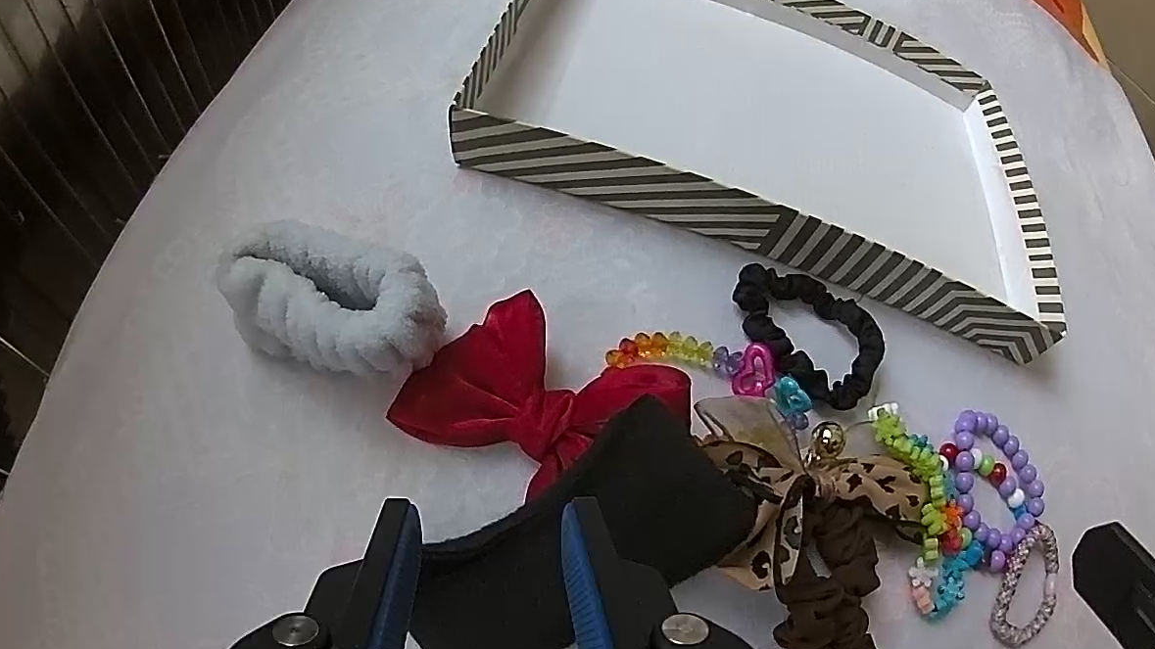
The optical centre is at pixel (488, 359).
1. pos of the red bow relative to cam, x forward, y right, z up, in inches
[8.2, -0.1, -0.4]
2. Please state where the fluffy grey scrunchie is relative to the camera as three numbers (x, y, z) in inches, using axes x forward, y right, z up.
[7.5, -2.2, 0.8]
